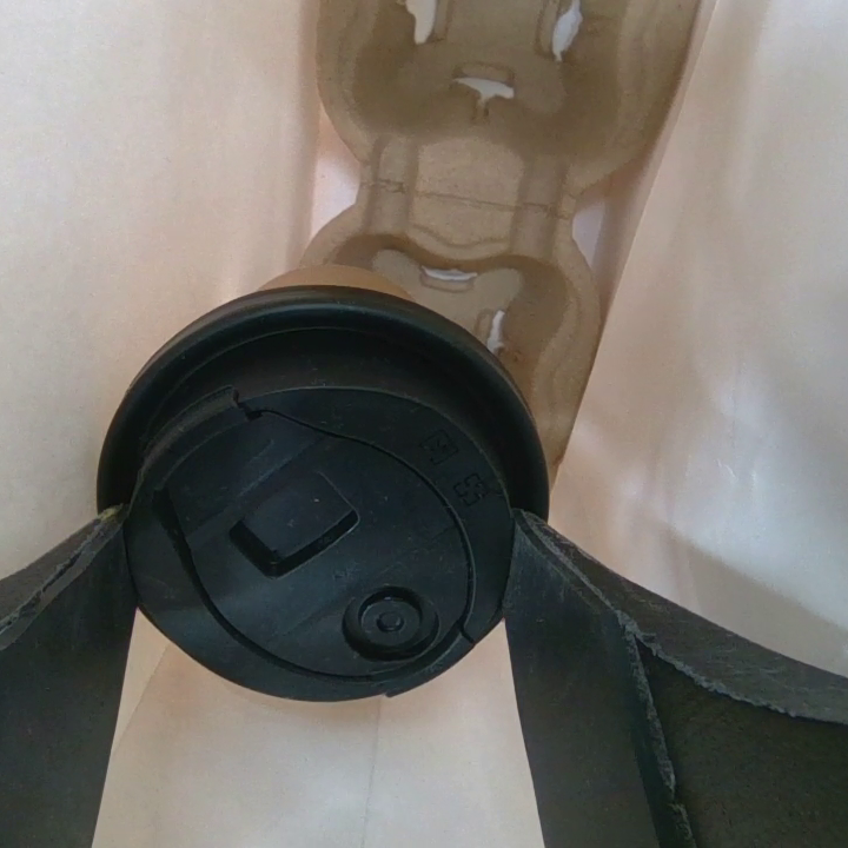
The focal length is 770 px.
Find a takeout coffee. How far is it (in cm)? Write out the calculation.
Pixel: (326, 495)
Edge pixels: (139, 375), (503, 602)
Size in pixels = √((503 - 139)² + (602 - 375)²) = 429 px
Actual size ≈ 7.8 cm
Distance = focal length × actual size / size in pixels = 770 × 7.8 / 429 = 14.0 cm
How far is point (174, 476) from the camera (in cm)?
13.2
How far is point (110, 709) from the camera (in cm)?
12.4
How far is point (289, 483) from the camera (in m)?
0.13
